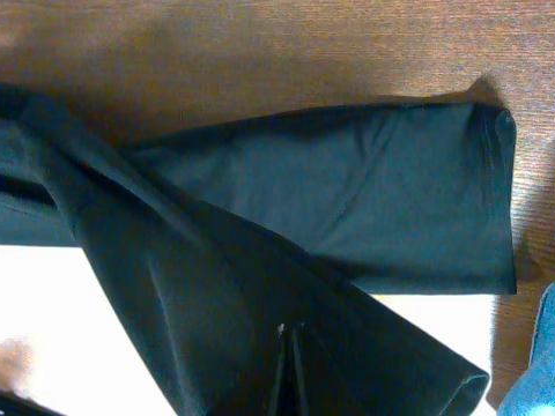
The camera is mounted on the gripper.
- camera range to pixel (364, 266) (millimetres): 277
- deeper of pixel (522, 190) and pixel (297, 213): pixel (297, 213)
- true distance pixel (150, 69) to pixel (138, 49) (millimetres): 19
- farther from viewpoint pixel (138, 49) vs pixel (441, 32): pixel (138, 49)
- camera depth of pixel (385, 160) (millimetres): 251
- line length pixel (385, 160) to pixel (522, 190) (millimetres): 86
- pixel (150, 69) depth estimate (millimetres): 300
